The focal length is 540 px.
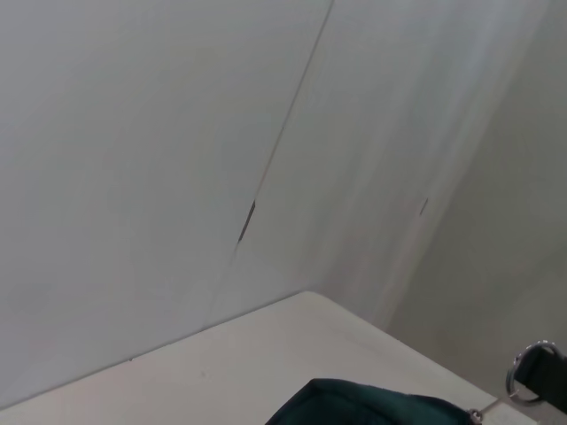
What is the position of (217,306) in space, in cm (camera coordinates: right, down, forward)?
(-6.2, 9.5, 55.8)

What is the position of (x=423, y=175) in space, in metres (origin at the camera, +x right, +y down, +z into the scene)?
(0.282, -0.076, 1.048)

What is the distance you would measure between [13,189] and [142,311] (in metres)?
0.18

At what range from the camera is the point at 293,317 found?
69.8 centimetres

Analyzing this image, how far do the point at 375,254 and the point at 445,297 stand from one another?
1.977 feet

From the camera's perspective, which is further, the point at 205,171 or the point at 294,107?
the point at 294,107

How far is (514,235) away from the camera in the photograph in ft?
4.71

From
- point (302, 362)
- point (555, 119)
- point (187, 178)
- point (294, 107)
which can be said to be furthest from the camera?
point (555, 119)

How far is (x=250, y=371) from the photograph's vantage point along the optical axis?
1.774 ft

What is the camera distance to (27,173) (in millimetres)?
283

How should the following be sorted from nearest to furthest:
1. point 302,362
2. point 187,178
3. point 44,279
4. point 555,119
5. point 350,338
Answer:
point 44,279 → point 187,178 → point 302,362 → point 350,338 → point 555,119

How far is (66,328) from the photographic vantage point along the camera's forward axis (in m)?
0.37

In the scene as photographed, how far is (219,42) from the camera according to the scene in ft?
1.18

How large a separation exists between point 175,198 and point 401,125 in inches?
18.29

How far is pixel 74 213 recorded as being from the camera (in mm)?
324

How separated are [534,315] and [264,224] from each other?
1131mm

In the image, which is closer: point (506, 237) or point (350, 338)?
point (350, 338)

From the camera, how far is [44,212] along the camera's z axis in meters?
0.30

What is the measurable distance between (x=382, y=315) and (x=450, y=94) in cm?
69.1

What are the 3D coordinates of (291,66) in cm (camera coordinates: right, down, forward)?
(1.1, -12.3, 44.8)

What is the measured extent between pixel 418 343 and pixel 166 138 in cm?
137.0

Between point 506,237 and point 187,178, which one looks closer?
point 187,178

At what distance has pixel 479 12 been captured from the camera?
0.84m
